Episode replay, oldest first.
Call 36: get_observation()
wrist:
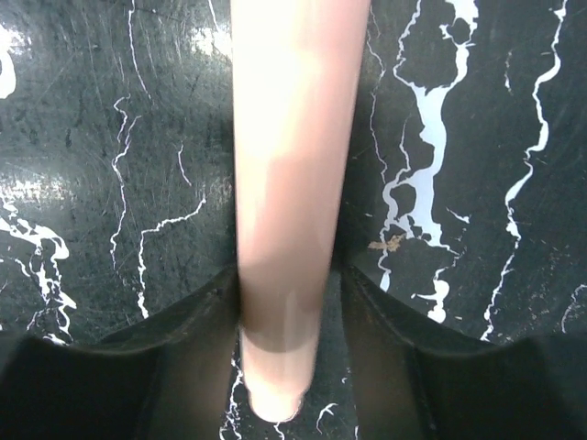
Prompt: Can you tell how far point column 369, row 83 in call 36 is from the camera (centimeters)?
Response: 11.9

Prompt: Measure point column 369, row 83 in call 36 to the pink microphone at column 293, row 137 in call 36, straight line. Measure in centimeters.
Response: 4.2

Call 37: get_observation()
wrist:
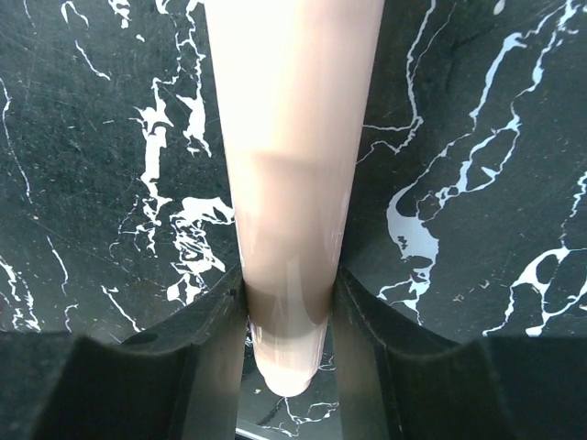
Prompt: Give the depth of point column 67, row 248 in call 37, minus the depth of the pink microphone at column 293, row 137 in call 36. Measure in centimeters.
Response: 9.2

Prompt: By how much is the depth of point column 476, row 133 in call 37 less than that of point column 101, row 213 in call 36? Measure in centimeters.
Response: 4.3

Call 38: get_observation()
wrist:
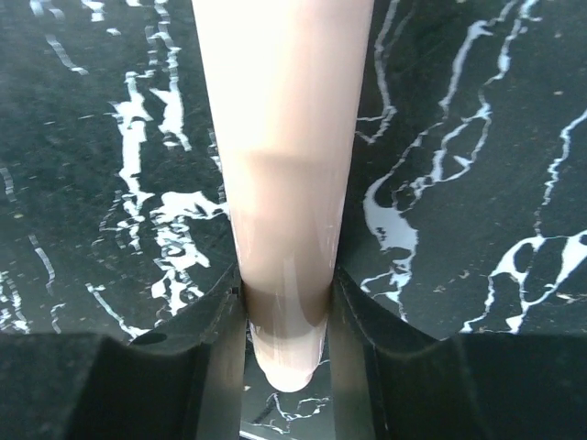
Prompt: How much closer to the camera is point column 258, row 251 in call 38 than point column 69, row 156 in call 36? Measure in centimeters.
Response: 3.3

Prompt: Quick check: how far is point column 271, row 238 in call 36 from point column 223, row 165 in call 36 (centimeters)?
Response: 3.9

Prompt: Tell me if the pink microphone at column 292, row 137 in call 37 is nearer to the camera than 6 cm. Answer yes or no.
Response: No.

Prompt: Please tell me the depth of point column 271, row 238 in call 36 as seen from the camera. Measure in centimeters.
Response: 11.3

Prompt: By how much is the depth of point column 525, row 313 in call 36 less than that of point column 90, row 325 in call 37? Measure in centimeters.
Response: 7.8

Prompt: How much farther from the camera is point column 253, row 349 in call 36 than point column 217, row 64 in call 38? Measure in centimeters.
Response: 7.2

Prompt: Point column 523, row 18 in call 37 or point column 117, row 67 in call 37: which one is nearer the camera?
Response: point column 523, row 18 in call 37

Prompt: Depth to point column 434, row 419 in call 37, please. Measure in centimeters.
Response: 4.8

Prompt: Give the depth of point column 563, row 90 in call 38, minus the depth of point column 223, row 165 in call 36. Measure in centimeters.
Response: -4.3

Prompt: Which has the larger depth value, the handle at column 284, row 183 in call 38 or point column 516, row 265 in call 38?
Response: point column 516, row 265 in call 38

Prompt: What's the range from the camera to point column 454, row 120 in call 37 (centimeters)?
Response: 10.2

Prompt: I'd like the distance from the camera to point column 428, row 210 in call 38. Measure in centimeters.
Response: 12.4

